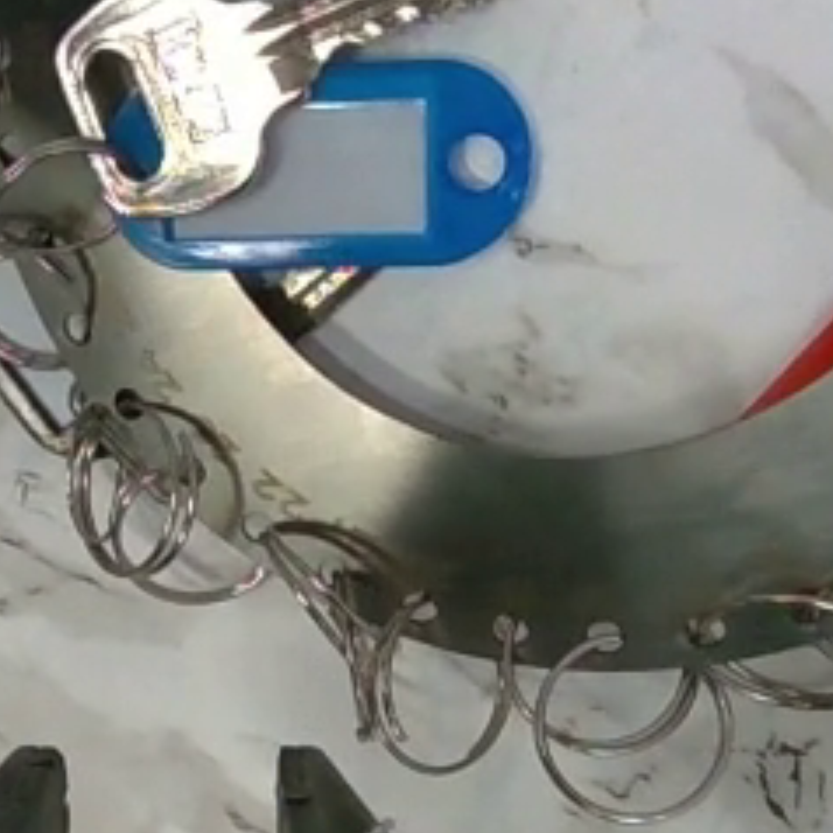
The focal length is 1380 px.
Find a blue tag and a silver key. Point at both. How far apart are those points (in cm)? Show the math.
Blue tag: pixel (404, 159), depth ~ 15.3 cm
Silver key: pixel (218, 64), depth ~ 15.0 cm
Difference in the image plane ~ 2.3 cm
Depth difference = 15.3 - 15.0 = 0.3 cm
Distance = sqrt(difference in the image plane**2 + depth difference**2) = sqrt(2.3**2 + 0.3**2) = 2.3 cm
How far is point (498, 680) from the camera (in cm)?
18.1
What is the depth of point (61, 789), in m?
0.14
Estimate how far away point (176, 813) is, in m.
0.22
